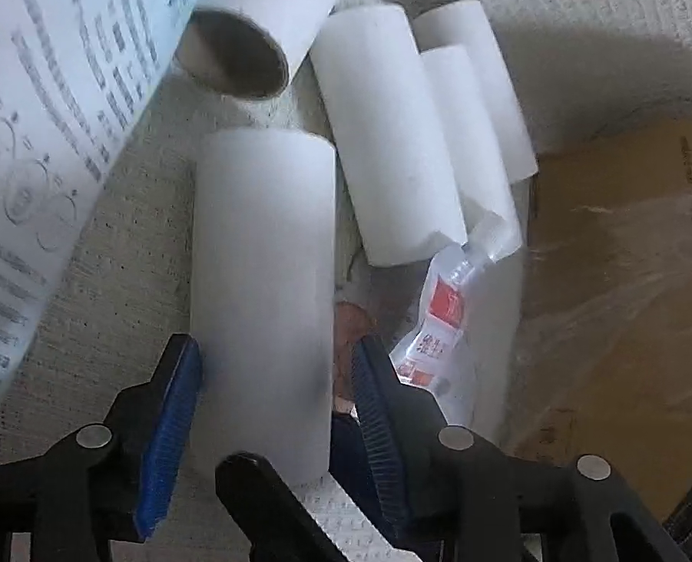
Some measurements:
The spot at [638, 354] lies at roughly 23.1 cm from the camera.
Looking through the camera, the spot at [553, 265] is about 28.7 cm away.
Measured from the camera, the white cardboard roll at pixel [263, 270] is 11.5 cm away.
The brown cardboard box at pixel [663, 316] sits 22.5 cm from the camera.
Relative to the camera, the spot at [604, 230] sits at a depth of 26.6 cm.
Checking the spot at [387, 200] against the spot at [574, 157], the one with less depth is the spot at [387, 200].
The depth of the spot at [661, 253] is 23.4 cm.
